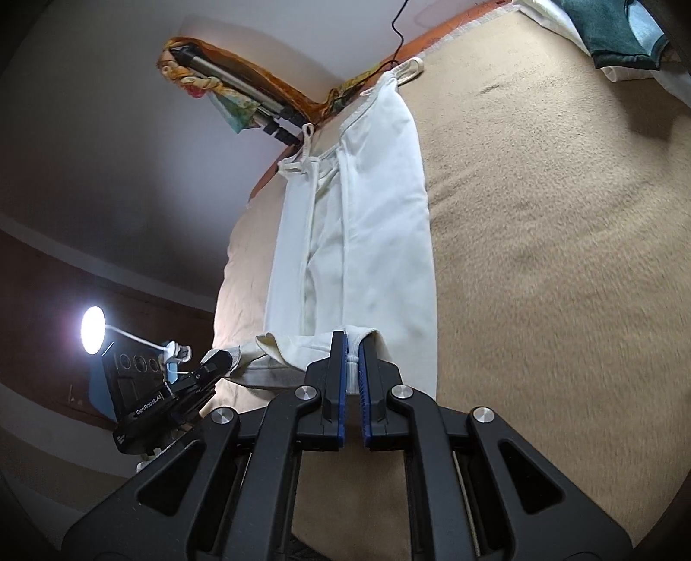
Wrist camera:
The garment at (358, 225) is how far from the camera? Give it in centimetres. Just the number.
Answer:
22.5
How far is point (370, 172) from me, looking through this camera? Give it in centimetres. Just the number.
Answer:
23.4
Work out which of point (179, 140) and point (283, 111) is closer to the camera.
Answer:
point (283, 111)
Let me check the distance from point (283, 111) to the garment at (358, 225). Give it in centimetres. Just the number.
Answer:
31.5
Give me the depth of point (548, 291). Give it in centimetres. Just the number.
Answer:
10.2
So is point (133, 322) further from the camera than 300 centimetres, would you say? (yes/no)
Answer:
No.
How far does point (484, 131) lie from the point of view of this shot? Give it in centimetres. Just the number.
Answer:
15.7
